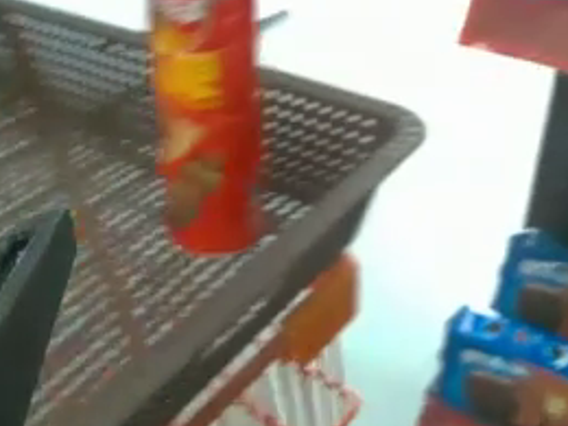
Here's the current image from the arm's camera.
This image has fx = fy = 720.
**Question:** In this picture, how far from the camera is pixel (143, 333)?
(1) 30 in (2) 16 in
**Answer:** 2

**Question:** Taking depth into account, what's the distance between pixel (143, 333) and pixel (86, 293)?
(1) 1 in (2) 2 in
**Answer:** 2

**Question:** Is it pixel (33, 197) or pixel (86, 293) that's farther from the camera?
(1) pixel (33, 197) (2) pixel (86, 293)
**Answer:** 1

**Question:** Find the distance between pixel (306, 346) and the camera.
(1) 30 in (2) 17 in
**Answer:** 2

